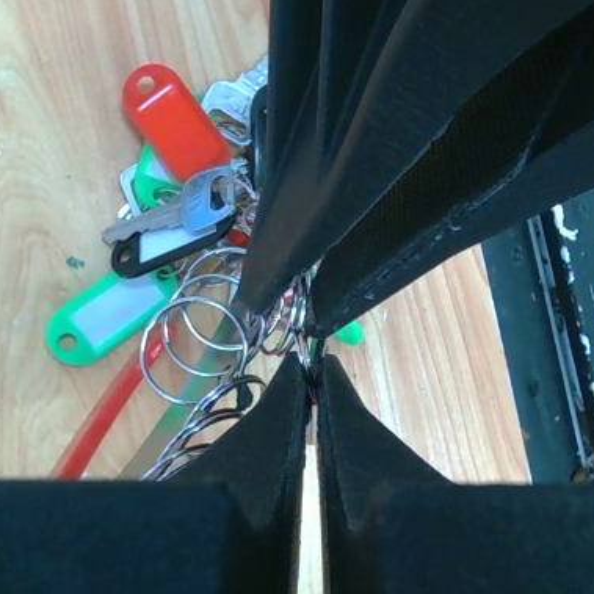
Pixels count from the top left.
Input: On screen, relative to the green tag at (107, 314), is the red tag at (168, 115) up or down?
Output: up
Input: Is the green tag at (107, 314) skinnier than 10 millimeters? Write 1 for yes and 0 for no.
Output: 0
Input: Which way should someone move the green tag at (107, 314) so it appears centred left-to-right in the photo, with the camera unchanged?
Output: right
